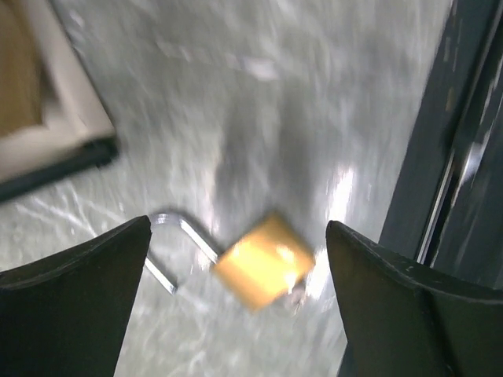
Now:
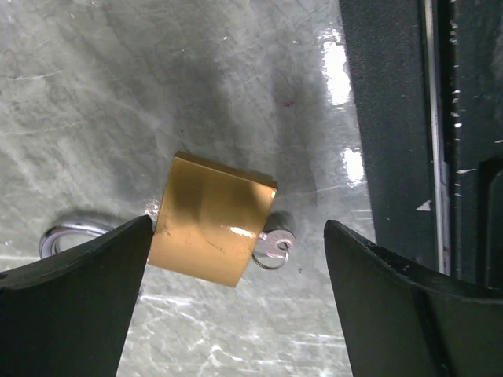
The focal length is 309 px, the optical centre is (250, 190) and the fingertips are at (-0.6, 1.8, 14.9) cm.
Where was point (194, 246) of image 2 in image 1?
[246, 272]
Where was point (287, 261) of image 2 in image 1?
[290, 315]
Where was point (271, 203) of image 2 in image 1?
[304, 273]
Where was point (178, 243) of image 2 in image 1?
[236, 265]
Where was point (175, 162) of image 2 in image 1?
[270, 220]
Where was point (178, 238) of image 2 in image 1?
[239, 262]
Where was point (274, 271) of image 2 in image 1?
[278, 318]
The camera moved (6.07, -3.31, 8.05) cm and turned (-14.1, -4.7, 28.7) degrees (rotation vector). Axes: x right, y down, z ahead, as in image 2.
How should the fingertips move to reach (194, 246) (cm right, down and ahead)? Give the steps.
Same point in image 1: (246, 272)
Lens distortion: small
Without the rotation = (246, 272) rotated by (14.1, 4.7, -28.7) degrees = (291, 183)
Parallax in x = 291 - 194 = 97 px
Pixels from centre = 291 - 250 = 41 px
Depth = (focal length * move right - pixels from centre * move ahead) / parallax = (309 * 6.07 - 41 * 8.05) / 97 = (1875.63 - 330.05) / 97 = 1545.58 / 97 = 15.9 cm
Right of the camera = (x - centre x) * depth / focal length = (194 - 250) * 15.9 / 309 = -2.9 cm
Down from the camera = (y - centre y) * depth / focal length = (246 - 190) * 15.9 / 309 = 2.9 cm
Offset = (right, down, depth) - fingertips = (-2.9, 2.9, 15.9) - (-0.6, 1.8, 14.9) = (-2.3, 1.1, 1.0) cm
If I closed now, would that point be between the fingertips? maybe
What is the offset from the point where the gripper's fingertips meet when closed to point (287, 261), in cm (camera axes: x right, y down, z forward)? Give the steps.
Same point in image 1: (290, 315)
Lens distortion: small
Without the rotation = (290, 315) rotated by (14.1, 4.7, -28.7) degrees = (348, 199)
Parallax in y = 199 - 261 = -62 px
Pixels from centre = 199 - 190 = 9 px
Depth = (focal length * move down - pixels from centre * move ahead) / parallax = (309 * (-3.31) - 9 * 8.05) / (-62) = (-1022.79 - 72.45) / (-62) = -1095.24 / (-62) = 17.7 cm
Right of the camera = (x - centre x) * depth / focal length = (287 - 250) * 17.7 / 309 = 2.1 cm
Down from the camera = (y - centre y) * depth / focal length = (261 - 190) * 17.7 / 309 = 4.1 cm
Offset = (right, down, depth) - fingertips = (2.1, 4.1, 17.7) - (-0.6, 1.8, 14.9) = (2.7, 2.3, 2.8) cm
If I closed now, would that point be between the fingertips? no
